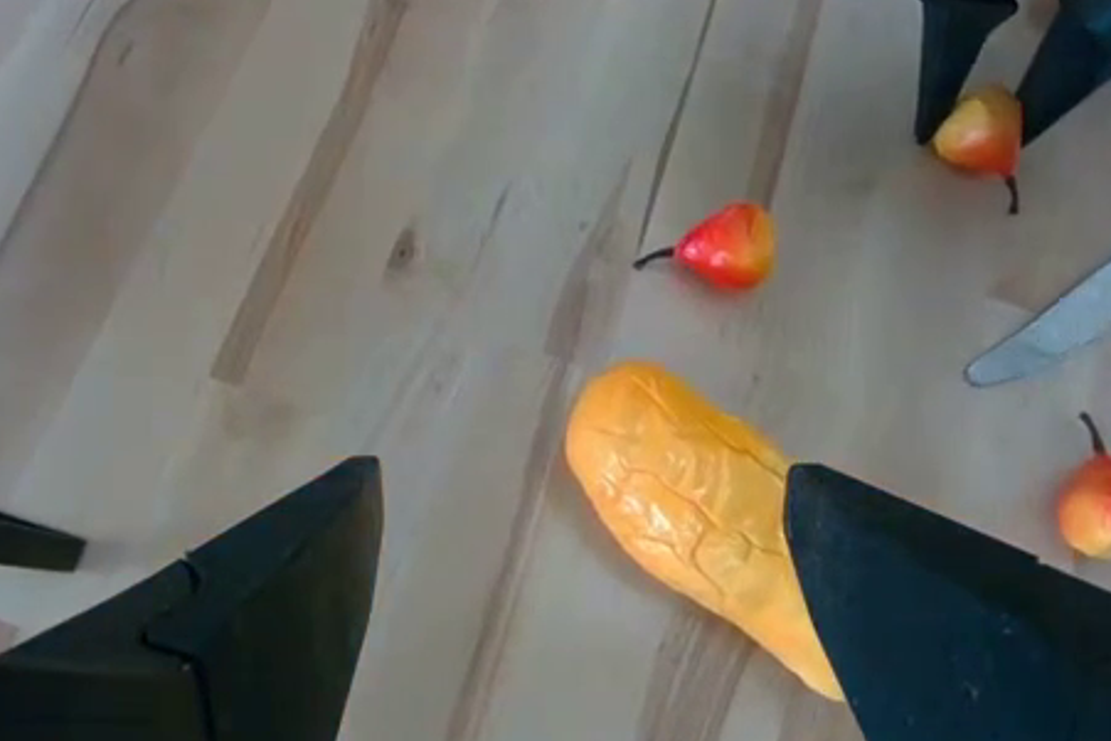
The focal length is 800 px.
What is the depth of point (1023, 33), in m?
0.338
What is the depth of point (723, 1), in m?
0.337
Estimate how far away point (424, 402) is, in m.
0.280
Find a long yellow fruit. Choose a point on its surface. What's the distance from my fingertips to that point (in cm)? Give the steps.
Where the fingertips would meet: pixel (588, 493), depth ≈ 11.0 cm
Long yellow fruit: pixel (681, 471), depth ≈ 22.7 cm
Forward = object depth - fingertip depth = 22.7 - 11.0 = 11.7 cm
Right of the fingertips ≈ 3.7 cm
Down from the fingertips ≈ 1.4 cm
Distance = √(forward² + right² + down²) = √(11.7² + 3.7² + 1.4²) = 12.4 cm
